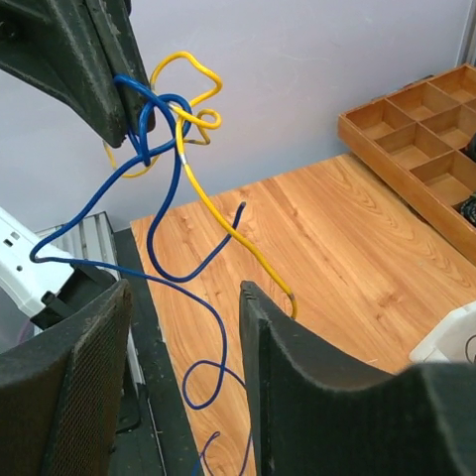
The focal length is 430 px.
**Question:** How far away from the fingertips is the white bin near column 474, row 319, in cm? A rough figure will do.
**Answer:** Close to 40 centimeters.

